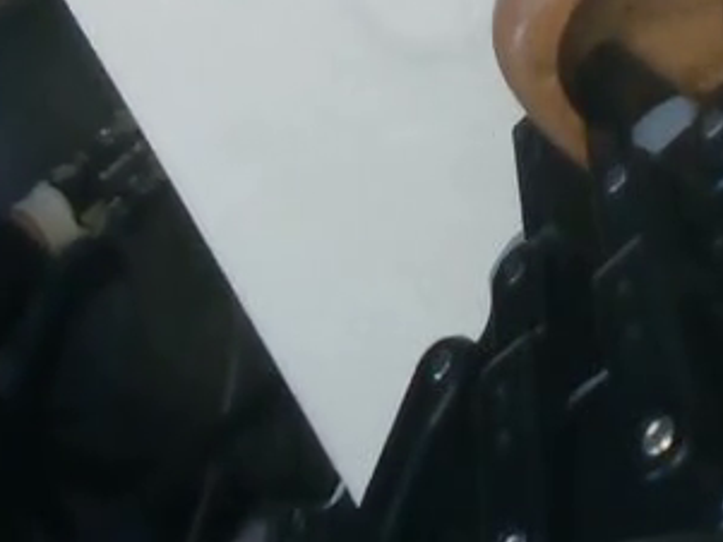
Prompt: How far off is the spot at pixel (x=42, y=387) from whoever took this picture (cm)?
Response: 168.5 centimeters

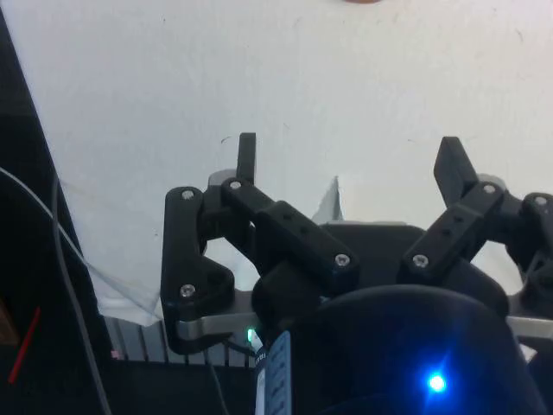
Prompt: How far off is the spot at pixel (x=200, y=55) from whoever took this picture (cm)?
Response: 57.7 centimeters

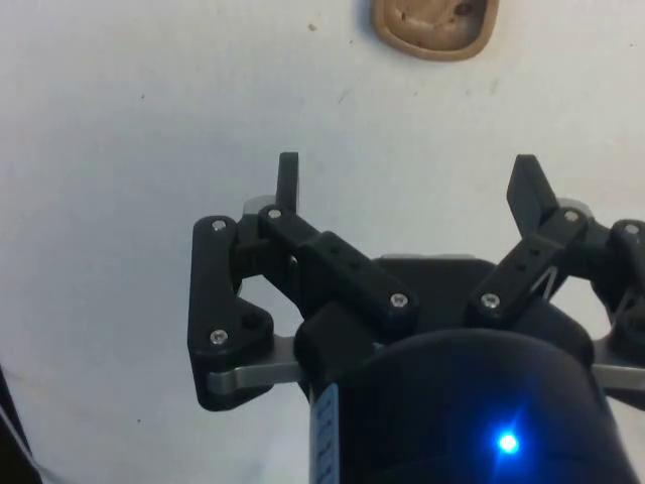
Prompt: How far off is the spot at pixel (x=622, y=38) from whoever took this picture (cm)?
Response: 38.8 centimeters

